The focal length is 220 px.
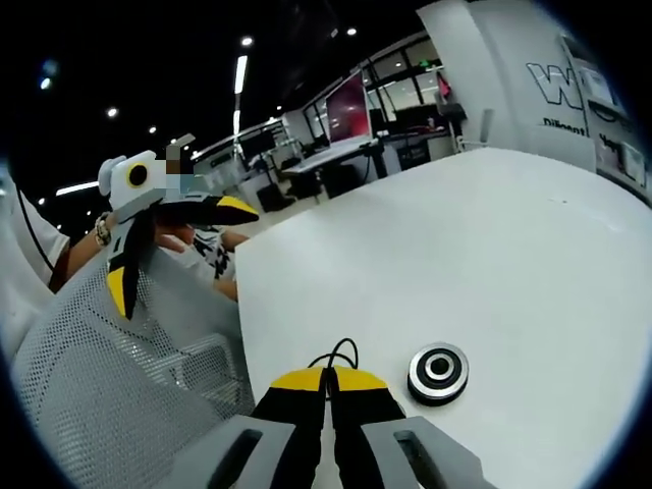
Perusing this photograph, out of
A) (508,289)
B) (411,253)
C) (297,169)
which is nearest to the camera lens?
(508,289)

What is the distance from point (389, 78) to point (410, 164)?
2.109m

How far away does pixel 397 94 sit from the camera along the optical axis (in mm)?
2541

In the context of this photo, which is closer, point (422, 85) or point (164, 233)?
point (164, 233)

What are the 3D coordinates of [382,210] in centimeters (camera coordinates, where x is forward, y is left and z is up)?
(38.6, -9.9, 8.9)

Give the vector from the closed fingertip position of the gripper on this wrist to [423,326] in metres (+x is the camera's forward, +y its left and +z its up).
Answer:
(0.039, -0.076, 0.003)

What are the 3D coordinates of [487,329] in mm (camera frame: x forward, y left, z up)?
(135, -130, -59)

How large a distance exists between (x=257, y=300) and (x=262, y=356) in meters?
0.096

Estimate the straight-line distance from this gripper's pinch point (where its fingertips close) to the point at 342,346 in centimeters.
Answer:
5.3

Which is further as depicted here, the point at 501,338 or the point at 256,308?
the point at 256,308

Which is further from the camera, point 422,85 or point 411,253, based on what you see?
point 422,85

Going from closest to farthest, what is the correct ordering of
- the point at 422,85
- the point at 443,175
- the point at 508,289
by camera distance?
the point at 508,289 < the point at 443,175 < the point at 422,85

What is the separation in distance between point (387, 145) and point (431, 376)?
1946 mm

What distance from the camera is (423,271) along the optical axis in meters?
0.220

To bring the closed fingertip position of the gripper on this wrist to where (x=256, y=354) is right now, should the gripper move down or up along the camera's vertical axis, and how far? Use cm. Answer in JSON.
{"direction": "down", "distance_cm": 3.6}

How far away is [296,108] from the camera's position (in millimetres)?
3977

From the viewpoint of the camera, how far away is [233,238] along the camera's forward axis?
0.707 m

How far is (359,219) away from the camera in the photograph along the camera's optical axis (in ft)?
1.257

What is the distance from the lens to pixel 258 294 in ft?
0.925

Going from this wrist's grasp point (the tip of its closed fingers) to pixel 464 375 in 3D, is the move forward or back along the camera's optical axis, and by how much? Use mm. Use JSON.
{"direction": "back", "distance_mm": 25}

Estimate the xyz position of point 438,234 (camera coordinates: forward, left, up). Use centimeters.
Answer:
(26.6, -14.9, 3.2)

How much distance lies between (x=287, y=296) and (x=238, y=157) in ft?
15.694

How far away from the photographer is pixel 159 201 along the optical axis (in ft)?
0.599

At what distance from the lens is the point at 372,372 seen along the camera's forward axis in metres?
0.146

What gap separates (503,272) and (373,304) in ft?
0.484

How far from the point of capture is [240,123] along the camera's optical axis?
3.791 meters

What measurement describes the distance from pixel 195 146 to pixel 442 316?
17.295ft
